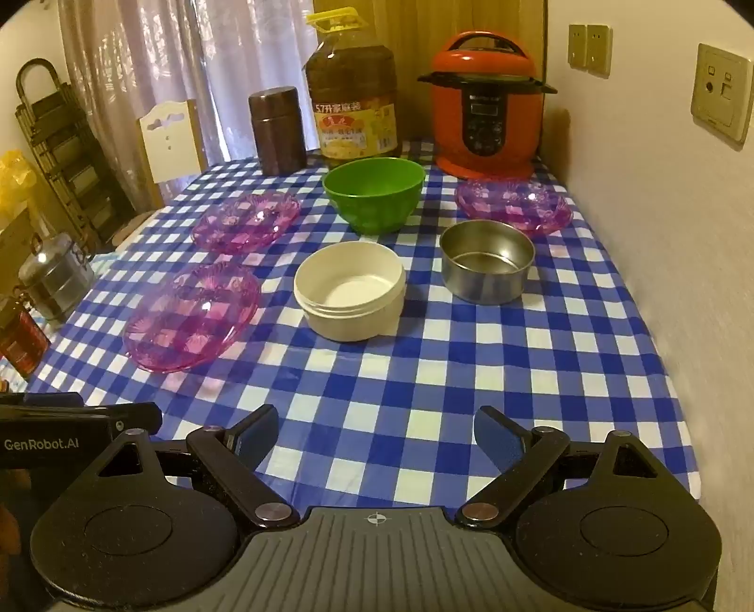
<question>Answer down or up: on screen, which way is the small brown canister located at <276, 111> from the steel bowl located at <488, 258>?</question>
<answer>up</answer>
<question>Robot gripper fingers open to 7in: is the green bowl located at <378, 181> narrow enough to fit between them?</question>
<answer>yes</answer>
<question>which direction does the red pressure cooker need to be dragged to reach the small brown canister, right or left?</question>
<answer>left</answer>
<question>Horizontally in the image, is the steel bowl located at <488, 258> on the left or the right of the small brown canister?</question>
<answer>right</answer>
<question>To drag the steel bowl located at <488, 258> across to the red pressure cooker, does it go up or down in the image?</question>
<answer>up</answer>
